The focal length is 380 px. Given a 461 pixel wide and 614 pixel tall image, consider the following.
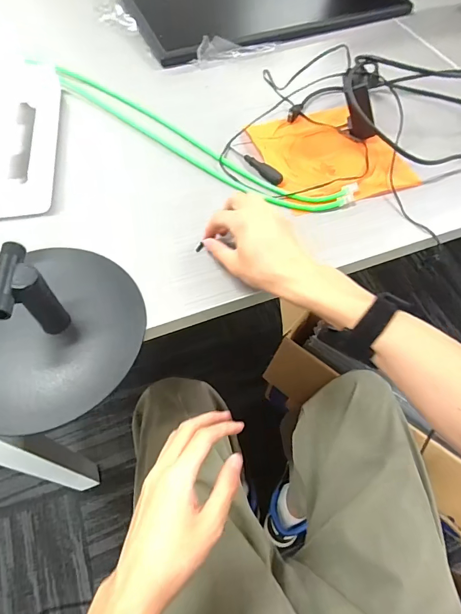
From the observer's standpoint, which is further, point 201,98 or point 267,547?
point 201,98

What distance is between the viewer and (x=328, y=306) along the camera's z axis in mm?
344

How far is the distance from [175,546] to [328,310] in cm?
22.6

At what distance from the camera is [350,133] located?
578mm

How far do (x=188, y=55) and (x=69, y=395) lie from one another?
24.33 inches

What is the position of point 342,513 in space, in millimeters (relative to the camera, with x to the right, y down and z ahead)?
(149, 275, 512)

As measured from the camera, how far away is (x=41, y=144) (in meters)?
0.551

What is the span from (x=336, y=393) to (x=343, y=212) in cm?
27.9

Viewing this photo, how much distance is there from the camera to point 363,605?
17.66 inches

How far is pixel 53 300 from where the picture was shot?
0.358m

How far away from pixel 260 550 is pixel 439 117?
0.711m

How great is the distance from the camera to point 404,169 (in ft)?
1.801

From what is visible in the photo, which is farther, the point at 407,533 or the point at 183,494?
the point at 407,533

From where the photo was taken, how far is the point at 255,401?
1143 millimetres

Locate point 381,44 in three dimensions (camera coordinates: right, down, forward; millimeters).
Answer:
(305, -530, 776)

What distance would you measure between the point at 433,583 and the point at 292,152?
1.918 ft

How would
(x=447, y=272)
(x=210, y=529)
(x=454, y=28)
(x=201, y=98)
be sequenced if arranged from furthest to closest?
(x=447, y=272)
(x=454, y=28)
(x=201, y=98)
(x=210, y=529)

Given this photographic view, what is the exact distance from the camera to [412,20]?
797 mm

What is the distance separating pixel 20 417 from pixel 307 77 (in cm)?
69.3

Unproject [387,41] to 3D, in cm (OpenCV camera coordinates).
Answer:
(31.5, -53.2, 77.0)

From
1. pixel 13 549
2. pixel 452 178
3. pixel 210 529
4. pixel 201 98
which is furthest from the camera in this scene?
pixel 13 549

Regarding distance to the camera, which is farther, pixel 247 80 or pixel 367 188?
pixel 247 80

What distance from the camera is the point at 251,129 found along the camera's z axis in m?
0.578
